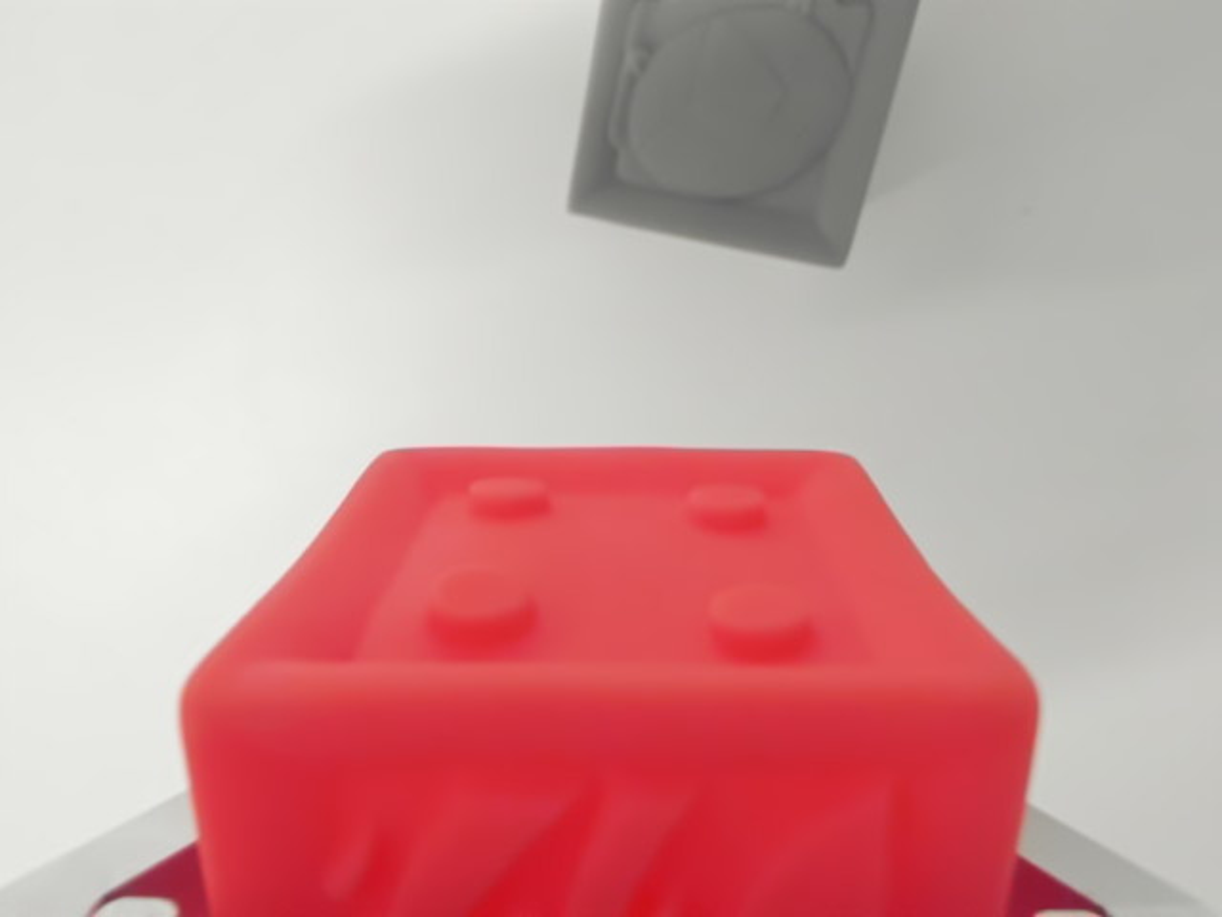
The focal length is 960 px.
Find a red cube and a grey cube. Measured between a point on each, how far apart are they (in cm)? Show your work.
Red cube: at (464, 625), depth ≈ 7.2 cm
Grey cube: at (736, 119), depth ≈ 17.5 cm
Offset across the image ≈ 8.1 cm
Depth offset = 17.5 − 7.2 = 10.3 cm
Straight-line distance = √(offset across the image² + depth offset²) = √(8.1² + 10.3²) = 13.1 cm
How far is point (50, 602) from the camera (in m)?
0.262
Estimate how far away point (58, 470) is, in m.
0.252
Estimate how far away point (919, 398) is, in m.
0.243
